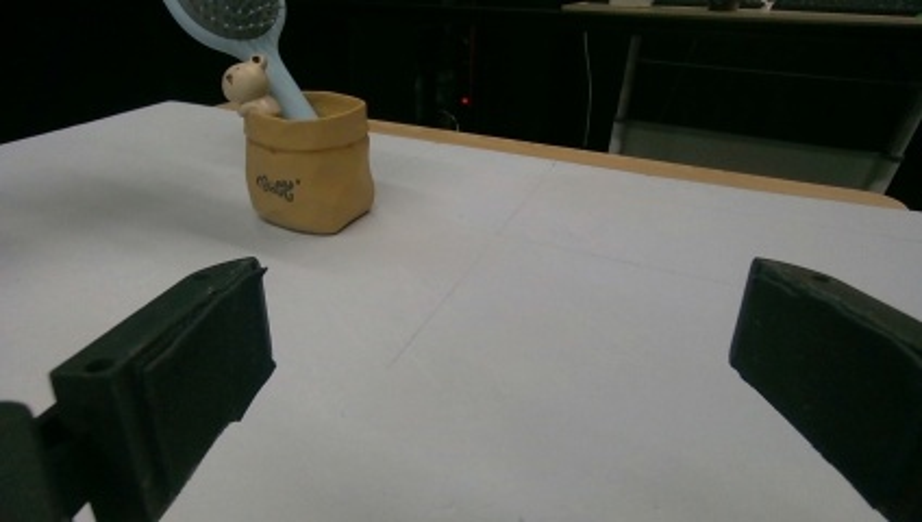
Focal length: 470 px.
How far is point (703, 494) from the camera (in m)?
0.160
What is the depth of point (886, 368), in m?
0.063
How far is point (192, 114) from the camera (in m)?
0.556
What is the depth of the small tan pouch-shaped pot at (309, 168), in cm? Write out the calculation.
Actual size: about 7.8 cm
Opposite edges: (246, 166), (367, 160)
Size in pixels = sqrt((367 - 246)^2 + (166 - 160)^2) = 121 px
Distance = focal length * actual size / size in pixels = 470 * 7.8 / 121 = 30.3 cm
